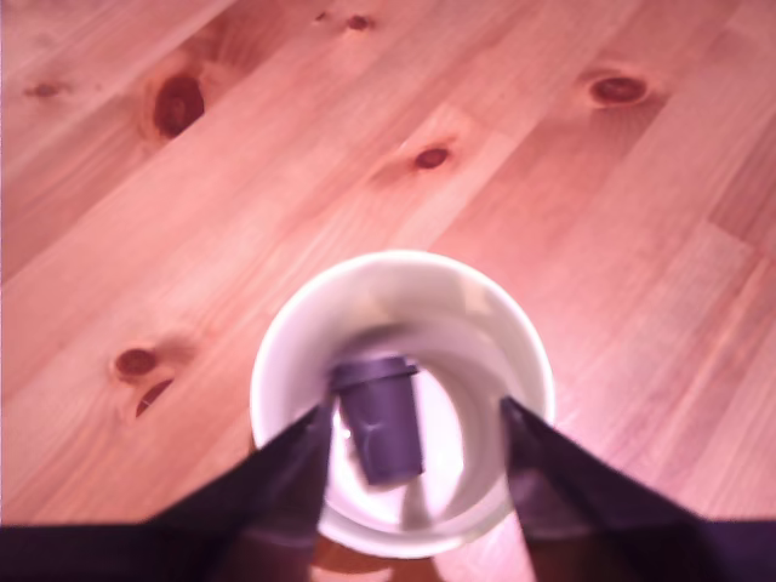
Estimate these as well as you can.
[request] How far should the jaws open to grab the purple capsule at (378,416) (cm)?
[reply] approximately 2.8 cm
[request] I'd like the real length of the purple capsule at (378,416), please. Give it in cm.
[reply] approximately 4.6 cm
[request] What's the camera's distance to the purple capsule at (378,416) (cm)?
[reply] approximately 20.2 cm
